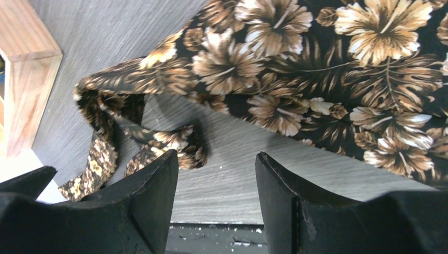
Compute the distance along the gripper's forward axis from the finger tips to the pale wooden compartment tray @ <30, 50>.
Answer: 0.125 meters
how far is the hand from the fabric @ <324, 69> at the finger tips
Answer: 0.084 meters
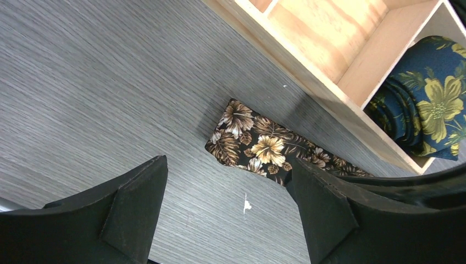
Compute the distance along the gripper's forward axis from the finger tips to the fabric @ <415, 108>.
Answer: 0.055 meters
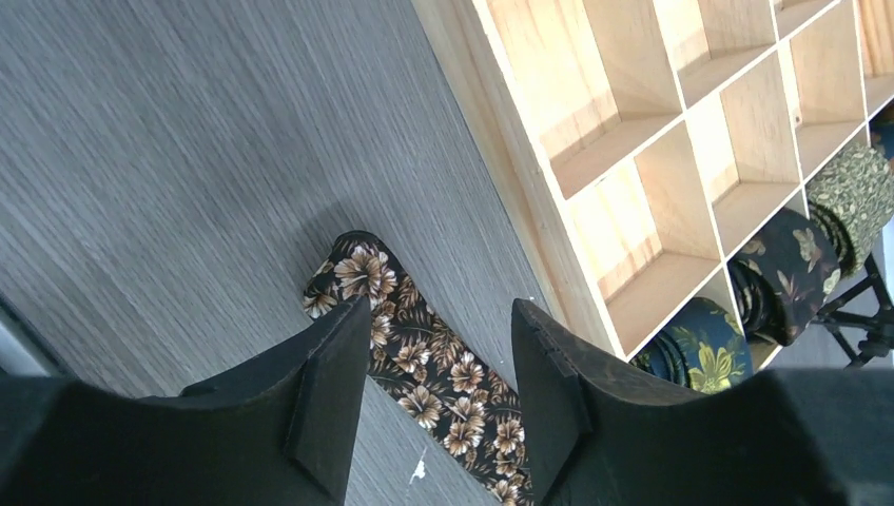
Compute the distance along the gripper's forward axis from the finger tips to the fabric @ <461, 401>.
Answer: 0.026 meters
